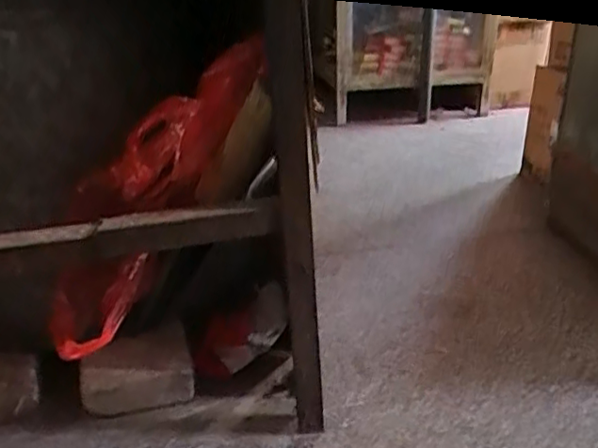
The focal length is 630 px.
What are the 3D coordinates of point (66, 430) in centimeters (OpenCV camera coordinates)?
(-24.9, 22.1, 67.1)

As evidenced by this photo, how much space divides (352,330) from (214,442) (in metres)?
0.262

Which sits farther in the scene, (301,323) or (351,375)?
(351,375)

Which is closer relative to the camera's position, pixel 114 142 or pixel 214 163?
pixel 214 163

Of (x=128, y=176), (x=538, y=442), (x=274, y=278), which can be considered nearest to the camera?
(x=128, y=176)

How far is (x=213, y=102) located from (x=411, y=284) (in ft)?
1.607

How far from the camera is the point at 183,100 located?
0.593 metres

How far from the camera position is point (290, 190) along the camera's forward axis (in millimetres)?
588

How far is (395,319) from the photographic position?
83.6cm

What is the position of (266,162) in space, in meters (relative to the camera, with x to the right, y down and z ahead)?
(-0.030, -0.058, 0.589)

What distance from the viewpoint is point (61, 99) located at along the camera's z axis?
67.6 cm

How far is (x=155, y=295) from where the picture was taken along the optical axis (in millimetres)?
732

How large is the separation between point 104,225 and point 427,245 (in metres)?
0.711

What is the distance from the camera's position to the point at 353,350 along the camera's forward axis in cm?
78.0

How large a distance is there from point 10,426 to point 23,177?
268 mm

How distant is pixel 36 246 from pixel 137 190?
3.96 inches

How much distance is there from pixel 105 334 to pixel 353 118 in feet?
6.004

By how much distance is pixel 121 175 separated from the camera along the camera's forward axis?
59.3 centimetres

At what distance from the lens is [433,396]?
0.703 meters

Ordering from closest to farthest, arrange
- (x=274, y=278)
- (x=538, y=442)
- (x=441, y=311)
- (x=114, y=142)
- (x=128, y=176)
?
(x=128, y=176) → (x=538, y=442) → (x=114, y=142) → (x=274, y=278) → (x=441, y=311)

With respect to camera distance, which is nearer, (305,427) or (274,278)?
(305,427)

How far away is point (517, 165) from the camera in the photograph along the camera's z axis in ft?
5.884

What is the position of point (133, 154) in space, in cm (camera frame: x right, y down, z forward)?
(-15.6, -6.5, 59.1)
